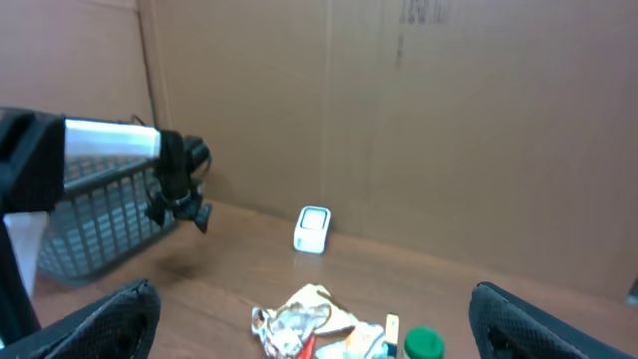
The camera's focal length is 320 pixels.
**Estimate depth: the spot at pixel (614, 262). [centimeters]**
74.1 cm

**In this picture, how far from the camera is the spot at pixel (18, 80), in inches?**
34.1 in

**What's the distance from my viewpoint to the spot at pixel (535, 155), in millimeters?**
736 mm

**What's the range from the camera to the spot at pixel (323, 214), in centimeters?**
96.5 cm

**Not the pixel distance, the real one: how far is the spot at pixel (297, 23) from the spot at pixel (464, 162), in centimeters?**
57.0 cm

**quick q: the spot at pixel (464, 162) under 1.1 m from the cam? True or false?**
true

